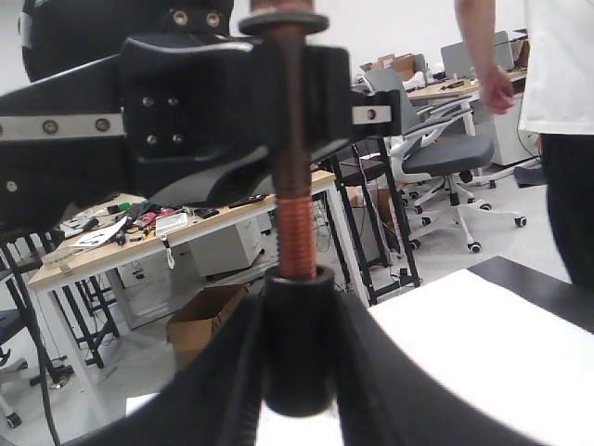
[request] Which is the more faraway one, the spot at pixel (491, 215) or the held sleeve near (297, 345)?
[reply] the spot at pixel (491, 215)
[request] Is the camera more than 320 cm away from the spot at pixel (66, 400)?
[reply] no
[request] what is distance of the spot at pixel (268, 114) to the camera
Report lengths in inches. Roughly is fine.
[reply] 4 in
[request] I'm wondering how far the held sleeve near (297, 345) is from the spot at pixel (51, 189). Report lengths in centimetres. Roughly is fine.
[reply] 11 cm
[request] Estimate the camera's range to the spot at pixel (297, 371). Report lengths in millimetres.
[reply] 107 mm
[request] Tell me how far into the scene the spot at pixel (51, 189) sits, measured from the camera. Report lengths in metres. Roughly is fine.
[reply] 0.17 m
